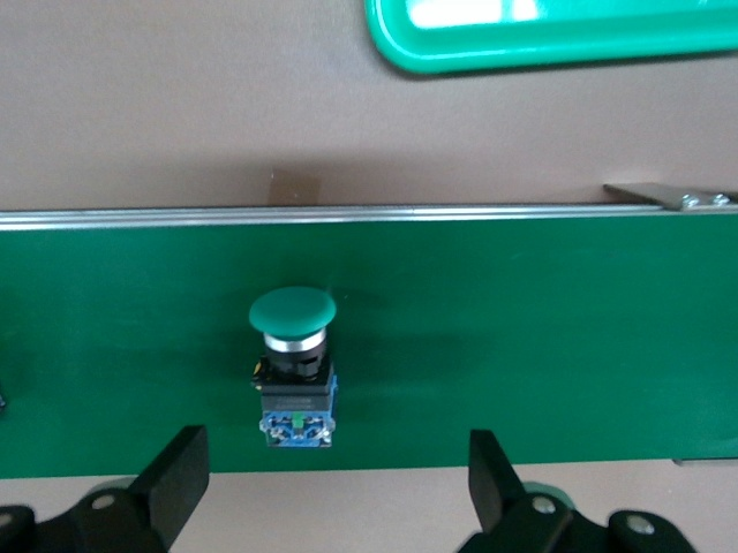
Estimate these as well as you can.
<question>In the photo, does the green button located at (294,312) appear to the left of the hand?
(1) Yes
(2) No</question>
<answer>1</answer>
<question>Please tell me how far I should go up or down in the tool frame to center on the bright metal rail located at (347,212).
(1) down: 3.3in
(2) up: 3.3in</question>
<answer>2</answer>
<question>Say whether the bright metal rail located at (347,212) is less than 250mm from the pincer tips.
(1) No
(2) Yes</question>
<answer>2</answer>
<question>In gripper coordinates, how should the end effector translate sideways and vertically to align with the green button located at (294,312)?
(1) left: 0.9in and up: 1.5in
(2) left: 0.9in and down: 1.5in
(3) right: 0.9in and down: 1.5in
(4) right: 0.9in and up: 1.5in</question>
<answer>1</answer>
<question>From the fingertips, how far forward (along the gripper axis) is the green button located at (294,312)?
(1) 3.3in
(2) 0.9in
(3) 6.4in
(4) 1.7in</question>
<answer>4</answer>
